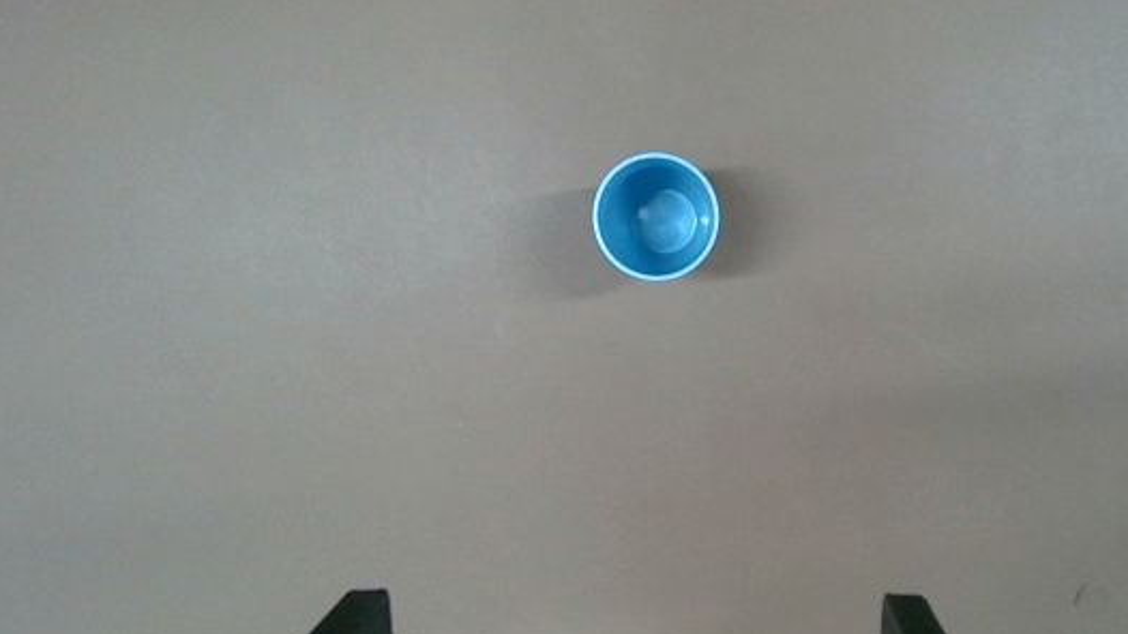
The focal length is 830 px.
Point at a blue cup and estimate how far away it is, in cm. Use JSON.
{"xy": [655, 213], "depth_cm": 59.2}
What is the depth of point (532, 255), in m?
0.615
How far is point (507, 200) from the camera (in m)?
0.611
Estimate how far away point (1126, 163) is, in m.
0.610
